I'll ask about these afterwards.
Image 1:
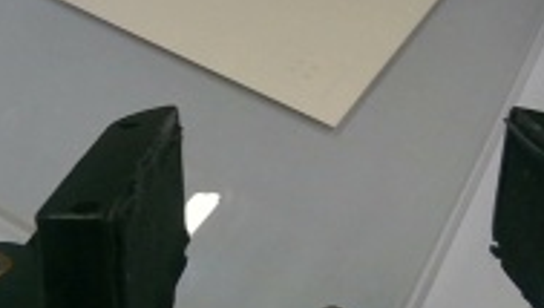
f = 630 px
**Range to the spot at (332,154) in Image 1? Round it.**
21 cm

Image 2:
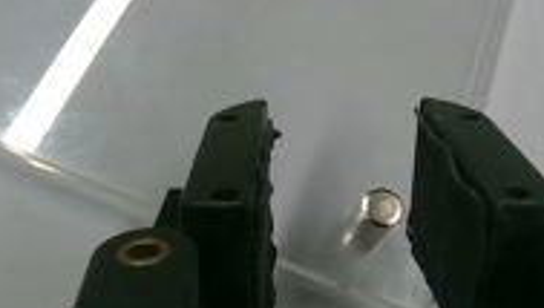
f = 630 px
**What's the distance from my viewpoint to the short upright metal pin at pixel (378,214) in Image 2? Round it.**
13 cm

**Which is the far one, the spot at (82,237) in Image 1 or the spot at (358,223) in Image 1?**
The spot at (358,223) in Image 1

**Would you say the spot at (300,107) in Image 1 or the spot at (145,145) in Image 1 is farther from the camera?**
The spot at (300,107) in Image 1

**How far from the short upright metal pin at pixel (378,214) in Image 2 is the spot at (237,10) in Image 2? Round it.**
6 cm

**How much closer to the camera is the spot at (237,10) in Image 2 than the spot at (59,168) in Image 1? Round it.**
4 cm

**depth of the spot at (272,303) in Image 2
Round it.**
11 cm

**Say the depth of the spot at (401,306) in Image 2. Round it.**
12 cm

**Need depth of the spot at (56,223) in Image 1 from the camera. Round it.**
7 cm

